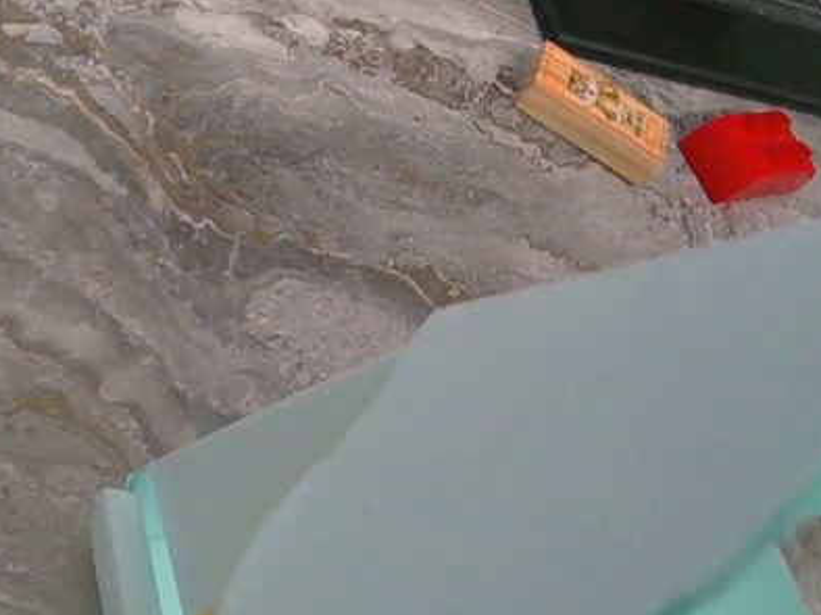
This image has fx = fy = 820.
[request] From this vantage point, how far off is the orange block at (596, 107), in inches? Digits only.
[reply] 12.1
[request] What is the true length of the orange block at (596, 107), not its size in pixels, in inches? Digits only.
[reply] 2.4
